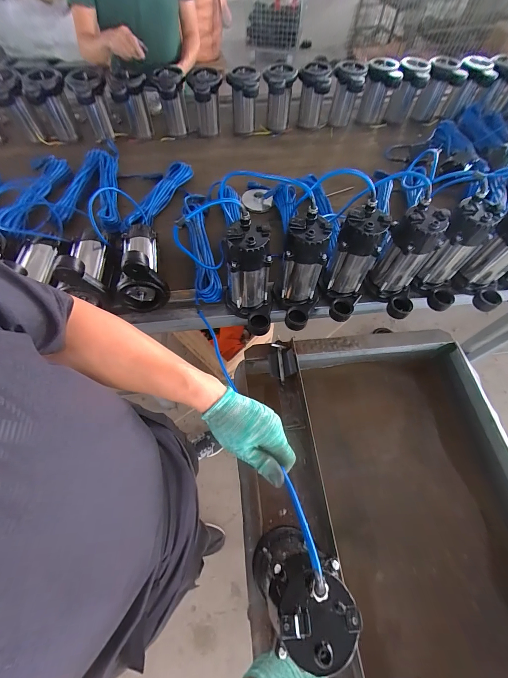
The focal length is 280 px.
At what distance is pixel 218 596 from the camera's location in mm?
1113

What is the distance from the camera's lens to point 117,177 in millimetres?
1035

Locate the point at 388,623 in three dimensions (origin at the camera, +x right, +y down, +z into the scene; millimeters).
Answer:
(273, 575, 572)

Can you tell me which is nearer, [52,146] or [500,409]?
[52,146]

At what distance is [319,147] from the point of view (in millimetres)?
1128

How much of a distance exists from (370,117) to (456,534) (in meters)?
1.54

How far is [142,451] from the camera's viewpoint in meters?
0.34

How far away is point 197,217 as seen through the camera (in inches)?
31.99

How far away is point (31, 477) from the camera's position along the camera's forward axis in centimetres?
20.0

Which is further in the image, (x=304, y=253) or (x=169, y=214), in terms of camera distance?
(x=169, y=214)

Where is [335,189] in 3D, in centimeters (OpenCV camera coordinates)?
(29.1, -52.8, 100.2)

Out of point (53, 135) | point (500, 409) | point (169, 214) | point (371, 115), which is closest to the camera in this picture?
point (169, 214)

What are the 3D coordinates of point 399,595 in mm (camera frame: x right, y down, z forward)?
(312, 549, 605)

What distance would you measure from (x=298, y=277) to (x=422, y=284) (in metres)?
0.35

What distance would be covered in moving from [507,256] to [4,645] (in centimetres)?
101.0

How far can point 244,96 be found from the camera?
41.67 inches

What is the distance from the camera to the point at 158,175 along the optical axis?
1.01m

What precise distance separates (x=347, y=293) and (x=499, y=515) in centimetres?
59.5

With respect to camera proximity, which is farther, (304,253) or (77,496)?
(304,253)

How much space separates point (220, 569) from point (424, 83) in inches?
82.92

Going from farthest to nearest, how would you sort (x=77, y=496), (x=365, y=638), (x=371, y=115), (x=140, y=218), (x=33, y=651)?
(x=371, y=115) → (x=140, y=218) → (x=365, y=638) → (x=77, y=496) → (x=33, y=651)

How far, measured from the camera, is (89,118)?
3.538ft

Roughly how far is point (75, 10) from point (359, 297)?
1552 millimetres
